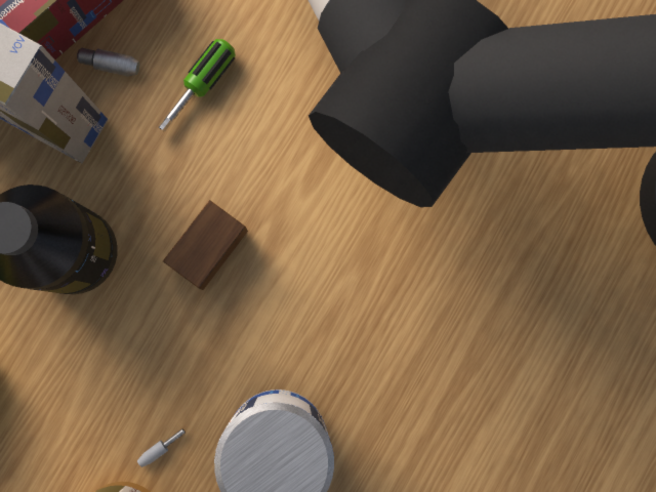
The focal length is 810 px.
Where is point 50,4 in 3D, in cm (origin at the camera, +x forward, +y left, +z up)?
(56.0, 19.2, 16.7)

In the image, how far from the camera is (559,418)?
616 mm

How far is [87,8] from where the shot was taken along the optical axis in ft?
1.971

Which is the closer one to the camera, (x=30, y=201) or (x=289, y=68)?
(x=30, y=201)

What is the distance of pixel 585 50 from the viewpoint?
1.395ft

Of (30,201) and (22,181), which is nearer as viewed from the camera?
(30,201)

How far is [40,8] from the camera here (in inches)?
22.03

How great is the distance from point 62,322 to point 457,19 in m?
0.362

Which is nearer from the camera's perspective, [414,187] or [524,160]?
[414,187]

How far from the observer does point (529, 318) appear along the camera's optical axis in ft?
2.044

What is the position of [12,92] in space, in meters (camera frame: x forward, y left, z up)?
(0.455, 0.177, 0.086)

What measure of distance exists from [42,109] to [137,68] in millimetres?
133

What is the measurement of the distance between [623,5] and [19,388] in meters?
0.556

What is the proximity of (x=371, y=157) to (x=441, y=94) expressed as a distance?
5.7 centimetres

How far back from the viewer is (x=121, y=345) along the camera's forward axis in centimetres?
60.8

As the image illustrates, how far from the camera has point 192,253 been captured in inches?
23.04

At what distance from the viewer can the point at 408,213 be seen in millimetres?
627

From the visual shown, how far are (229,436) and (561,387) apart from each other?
26.8 cm

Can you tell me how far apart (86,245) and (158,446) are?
0.543 ft

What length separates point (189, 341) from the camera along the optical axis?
610 mm

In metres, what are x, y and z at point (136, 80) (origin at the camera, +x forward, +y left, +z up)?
(0.628, 0.148, 0.128)
